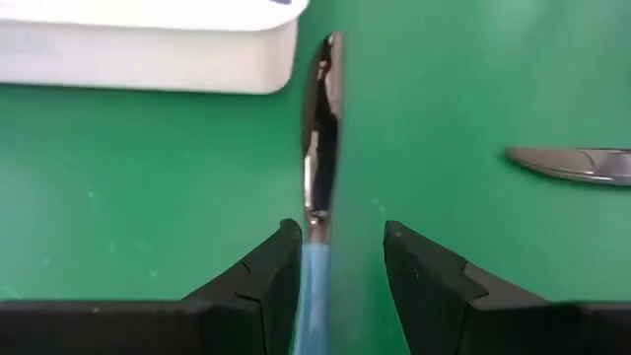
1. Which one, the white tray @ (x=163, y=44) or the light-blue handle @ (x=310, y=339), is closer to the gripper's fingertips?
The light-blue handle.
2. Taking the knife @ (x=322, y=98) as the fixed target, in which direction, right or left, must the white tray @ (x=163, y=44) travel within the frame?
Right.
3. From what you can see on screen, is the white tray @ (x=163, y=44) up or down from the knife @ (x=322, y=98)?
Up.
